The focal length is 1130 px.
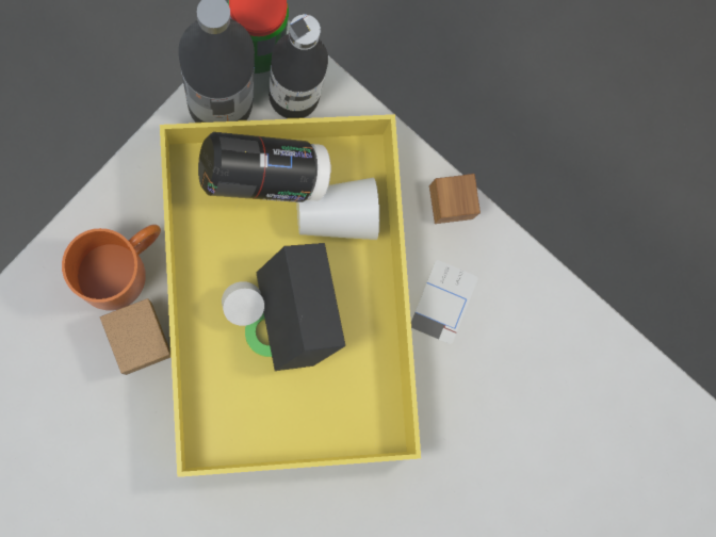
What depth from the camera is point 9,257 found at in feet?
6.524

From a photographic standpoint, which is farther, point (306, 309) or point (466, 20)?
point (466, 20)

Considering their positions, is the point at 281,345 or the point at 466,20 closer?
the point at 281,345

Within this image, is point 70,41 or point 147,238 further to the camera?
point 70,41

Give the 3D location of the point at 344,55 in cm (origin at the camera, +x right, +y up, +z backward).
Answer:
(-2.5, 39.5, -209.6)

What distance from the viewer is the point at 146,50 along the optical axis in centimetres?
206.0

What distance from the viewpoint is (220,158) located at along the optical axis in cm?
115.2

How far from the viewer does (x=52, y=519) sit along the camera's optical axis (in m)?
1.238

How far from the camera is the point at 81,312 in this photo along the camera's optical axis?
4.165 ft

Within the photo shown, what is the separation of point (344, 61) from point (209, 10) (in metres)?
1.093

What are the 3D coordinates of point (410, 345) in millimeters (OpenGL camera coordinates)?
(57, -84, -1227)

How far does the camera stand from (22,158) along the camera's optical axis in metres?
2.013

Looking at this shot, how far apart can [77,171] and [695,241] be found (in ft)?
3.767

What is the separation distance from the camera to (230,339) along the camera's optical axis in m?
1.280

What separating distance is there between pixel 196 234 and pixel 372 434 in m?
0.303

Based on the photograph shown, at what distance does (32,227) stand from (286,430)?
0.916 meters

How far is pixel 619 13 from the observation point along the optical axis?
216.2 centimetres
